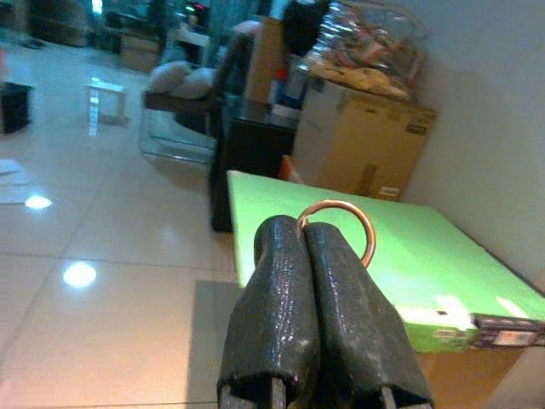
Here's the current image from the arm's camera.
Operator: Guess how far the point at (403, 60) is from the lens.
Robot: The point at (403, 60) sits about 103.5 cm away.
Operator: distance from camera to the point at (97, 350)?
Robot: Approximately 90.8 cm.
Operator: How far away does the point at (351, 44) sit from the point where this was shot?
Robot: It's roughly 105.2 cm from the lens.
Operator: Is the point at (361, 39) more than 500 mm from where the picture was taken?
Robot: Yes.
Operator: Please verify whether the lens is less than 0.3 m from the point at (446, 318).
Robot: No.
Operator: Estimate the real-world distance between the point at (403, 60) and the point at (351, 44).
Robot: Roughly 16.9 cm in a straight line.
